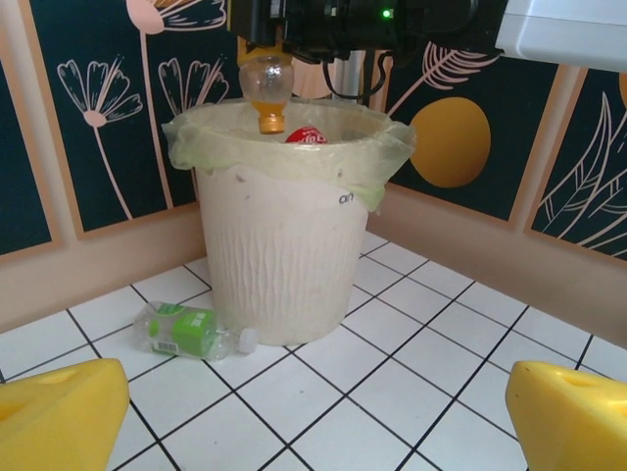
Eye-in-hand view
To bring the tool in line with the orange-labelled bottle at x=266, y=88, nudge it left.
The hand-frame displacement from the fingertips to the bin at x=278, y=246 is 43 mm left, 144 mm down and 343 mm forward.
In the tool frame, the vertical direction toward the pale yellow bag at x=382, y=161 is down.
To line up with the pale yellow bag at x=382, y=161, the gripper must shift right.
